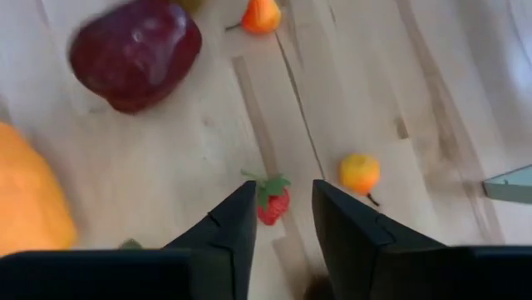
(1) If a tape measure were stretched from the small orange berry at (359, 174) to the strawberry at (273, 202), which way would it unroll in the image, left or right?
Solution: left
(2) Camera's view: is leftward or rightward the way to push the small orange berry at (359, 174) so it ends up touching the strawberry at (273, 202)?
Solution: leftward
